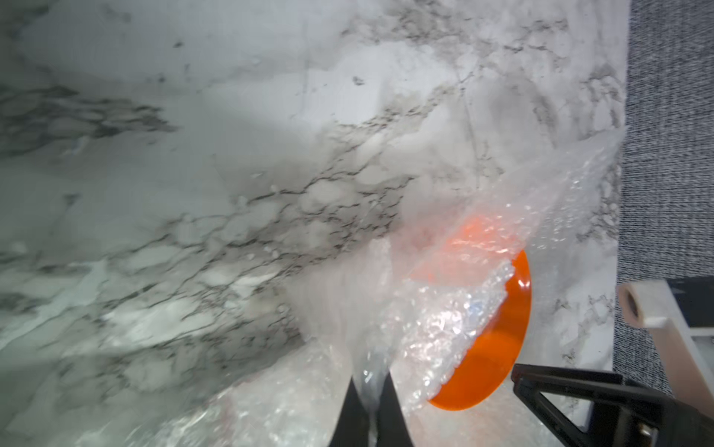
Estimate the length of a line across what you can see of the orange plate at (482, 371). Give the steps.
Real size ≈ 12.0 cm
Opposite edges: (455, 410), (530, 284)
Size in the image = sqrt((530 - 455)^2 + (410 - 284)^2) = 147 px
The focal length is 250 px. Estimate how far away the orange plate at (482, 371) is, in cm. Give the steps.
Distance = focal length * real size / size in the image = 250 * 12.0 / 147 = 20.4 cm
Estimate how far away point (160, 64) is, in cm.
11.9
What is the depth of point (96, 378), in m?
0.115
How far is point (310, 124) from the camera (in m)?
0.154
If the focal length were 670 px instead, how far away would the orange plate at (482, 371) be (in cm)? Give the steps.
Distance = focal length * real size / size in the image = 670 * 12.0 / 147 = 54.7 cm
